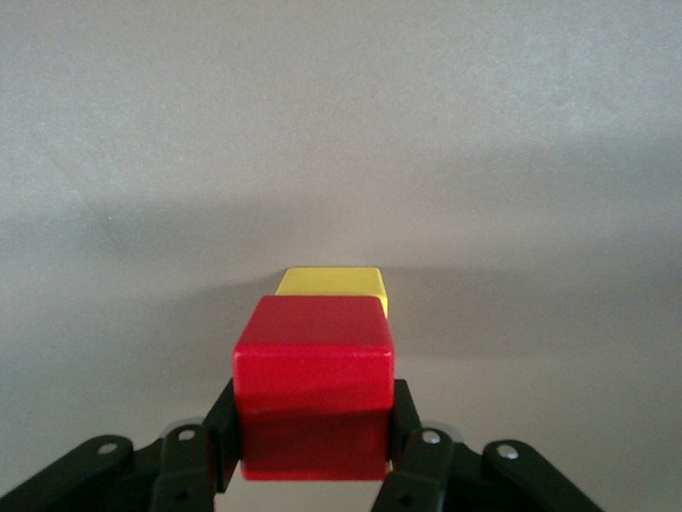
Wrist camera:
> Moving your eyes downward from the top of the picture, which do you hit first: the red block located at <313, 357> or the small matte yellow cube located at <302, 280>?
The small matte yellow cube
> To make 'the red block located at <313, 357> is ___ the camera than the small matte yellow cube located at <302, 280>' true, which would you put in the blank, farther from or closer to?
Closer to
